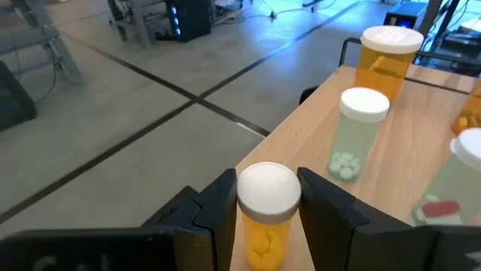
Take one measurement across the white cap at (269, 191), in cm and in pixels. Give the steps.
Actual size ≈ 2.5 cm
Endpoints: (269, 162), (269, 223)
Size in the image = 223 - 162 = 61 px
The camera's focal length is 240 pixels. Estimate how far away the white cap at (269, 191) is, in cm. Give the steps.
Distance = focal length * actual size / size in the image = 240 * 2.5 / 61 = 9.8 cm
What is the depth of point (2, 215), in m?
1.239
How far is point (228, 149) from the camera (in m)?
1.508
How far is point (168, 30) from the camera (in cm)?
298.2
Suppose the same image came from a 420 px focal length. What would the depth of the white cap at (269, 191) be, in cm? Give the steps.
Distance = focal length * actual size / size in the image = 420 * 2.5 / 61 = 17.2 cm
